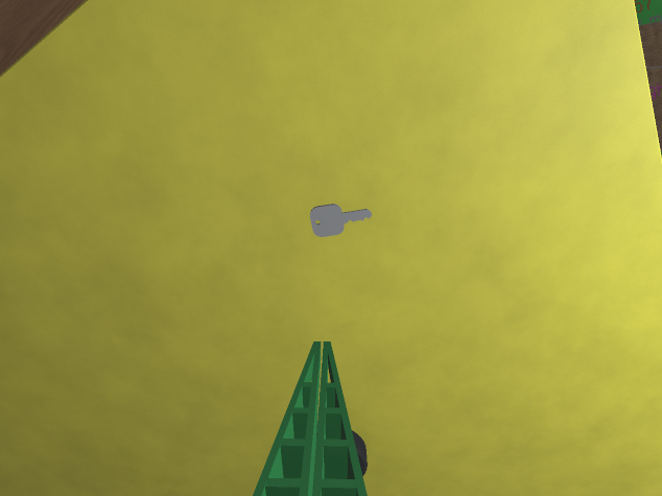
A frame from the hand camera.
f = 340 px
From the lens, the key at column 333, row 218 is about 26.9 centimetres away.
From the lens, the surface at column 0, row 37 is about 80.8 centimetres away.
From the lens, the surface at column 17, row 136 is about 25.1 centimetres away.
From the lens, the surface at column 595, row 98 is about 23.2 centimetres away.
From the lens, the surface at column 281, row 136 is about 24.7 centimetres away.
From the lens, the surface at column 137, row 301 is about 31.1 centimetres away.
